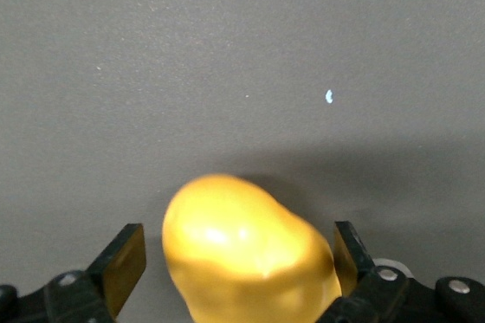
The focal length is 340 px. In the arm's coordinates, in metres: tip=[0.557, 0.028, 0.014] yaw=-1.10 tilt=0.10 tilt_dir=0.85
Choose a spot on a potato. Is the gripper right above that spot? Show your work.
Potato: at (246, 249)
Where the gripper would land: (240, 245)
Offset right in the picture ≈ 0.006 m
Offset up in the picture ≈ 0.009 m
Picture right, in the arm's axes = (cos(yaw), sin(yaw)) = (cos(-1.10), sin(-1.10)) = (0.454, -0.891)
Picture up, in the arm's axes = (-sin(yaw), cos(yaw)) = (0.891, 0.454)
Move = offset right * picture right + offset up * picture up = 0.006 * (0.454, -0.891) + 0.009 * (0.891, 0.454) = (0.011, -0.001) m
Target = tip + move = (0.557, 0.028) + (0.011, -0.001) = (0.568, 0.027) m
Distance to move = sqrt(0.011^2 + (-0.001)^2) = 0.011 m
Lined up (within 0.02 m)? 0.011 < 0.02, so yes
